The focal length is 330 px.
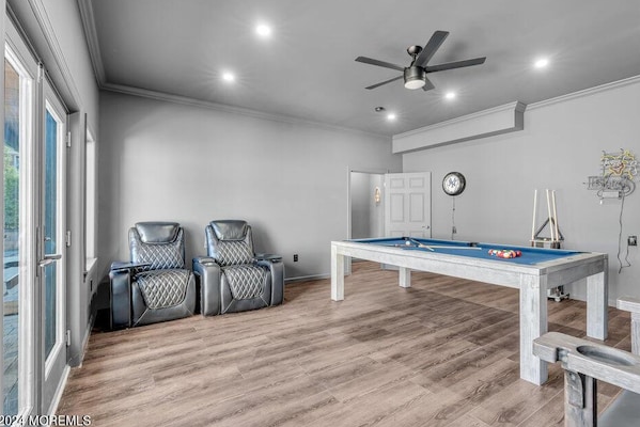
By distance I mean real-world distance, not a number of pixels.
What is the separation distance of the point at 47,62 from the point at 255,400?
2245 mm

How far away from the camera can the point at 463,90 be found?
4.18m

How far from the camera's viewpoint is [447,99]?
179 inches

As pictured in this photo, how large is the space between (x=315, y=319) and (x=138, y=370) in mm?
1702

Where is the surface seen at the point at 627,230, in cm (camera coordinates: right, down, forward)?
(369, 20, 384)

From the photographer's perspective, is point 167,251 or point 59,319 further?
point 167,251

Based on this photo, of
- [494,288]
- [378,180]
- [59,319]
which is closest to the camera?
[59,319]

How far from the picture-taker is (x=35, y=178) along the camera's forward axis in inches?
66.3

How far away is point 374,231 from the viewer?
8199 mm

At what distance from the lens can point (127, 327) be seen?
3.36m

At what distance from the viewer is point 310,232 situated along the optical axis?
5638 mm

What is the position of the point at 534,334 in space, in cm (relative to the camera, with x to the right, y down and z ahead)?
(155, 88, 233)

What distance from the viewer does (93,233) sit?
150 inches

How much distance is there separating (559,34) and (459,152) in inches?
119

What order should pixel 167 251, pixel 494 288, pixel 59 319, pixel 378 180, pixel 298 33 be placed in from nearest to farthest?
pixel 59 319, pixel 298 33, pixel 167 251, pixel 494 288, pixel 378 180

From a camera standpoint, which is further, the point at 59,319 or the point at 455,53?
the point at 455,53

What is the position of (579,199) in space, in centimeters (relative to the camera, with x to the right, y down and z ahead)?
(344, -19, 426)

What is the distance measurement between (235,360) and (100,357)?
1.12m

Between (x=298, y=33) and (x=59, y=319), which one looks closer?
(x=59, y=319)

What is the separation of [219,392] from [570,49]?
423 cm

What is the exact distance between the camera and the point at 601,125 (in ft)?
13.3

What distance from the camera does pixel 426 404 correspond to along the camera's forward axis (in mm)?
2004

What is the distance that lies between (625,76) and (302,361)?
15.4 feet
